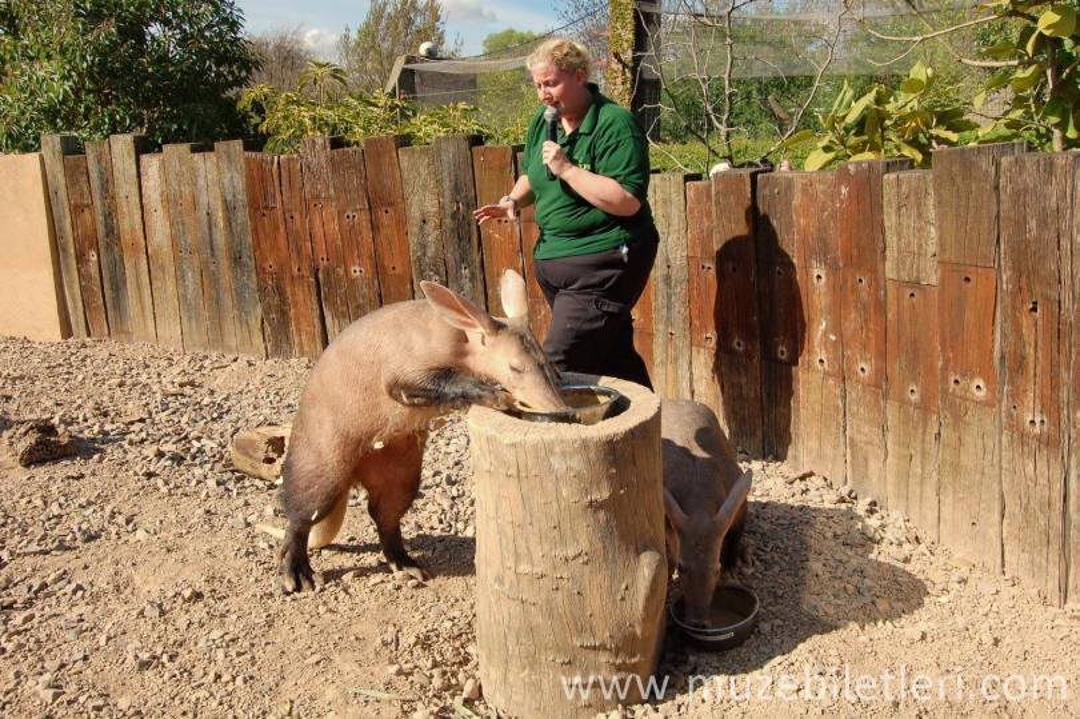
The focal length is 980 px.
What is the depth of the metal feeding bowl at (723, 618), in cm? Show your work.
Endpoints: (670, 614), (758, 614)
True span ≈ 37.9 cm
Span in pixels = 758 - 670 = 88 px
Distance from the camera = focal length * true span / span in pixels = 980 * 37.9 / 88 = 422.1 cm
